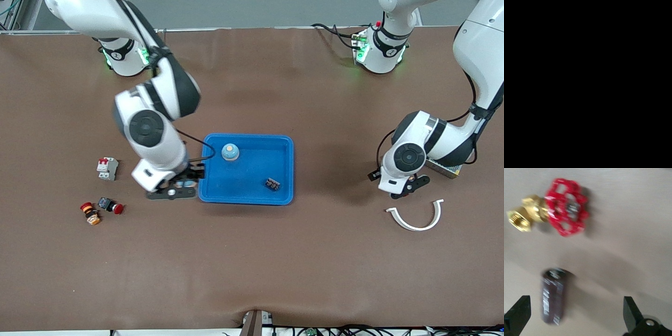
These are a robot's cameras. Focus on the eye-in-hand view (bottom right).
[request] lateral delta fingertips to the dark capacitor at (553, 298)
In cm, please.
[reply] 2.8 cm to the left
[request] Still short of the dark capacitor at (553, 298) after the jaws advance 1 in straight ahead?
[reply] no
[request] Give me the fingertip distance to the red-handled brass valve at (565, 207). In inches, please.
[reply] 4.0 in
